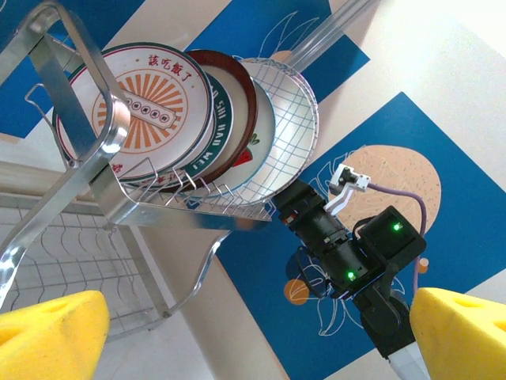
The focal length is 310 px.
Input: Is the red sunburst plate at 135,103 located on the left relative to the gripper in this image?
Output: yes
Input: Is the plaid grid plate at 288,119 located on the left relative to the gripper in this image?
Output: no
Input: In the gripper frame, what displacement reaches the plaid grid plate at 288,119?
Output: 5 cm to the right / 4 cm down / 42 cm forward
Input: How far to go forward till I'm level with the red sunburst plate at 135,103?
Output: 30 cm
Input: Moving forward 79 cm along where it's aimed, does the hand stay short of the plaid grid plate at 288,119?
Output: no
